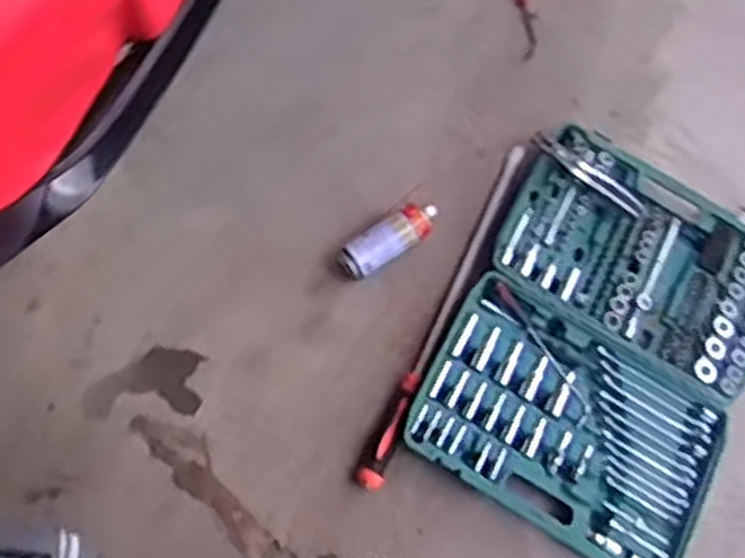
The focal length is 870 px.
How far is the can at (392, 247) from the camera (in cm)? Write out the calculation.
Edge pixels: (339, 271), (436, 207)
Real size ≈ 19.8 cm
Size in pixels = √((436 − 339)² + (271 − 207)²) = 116 px
Distance = focal length × real size ÷ size in pixels = 870 × 19.8 ÷ 116 = 148.5 cm
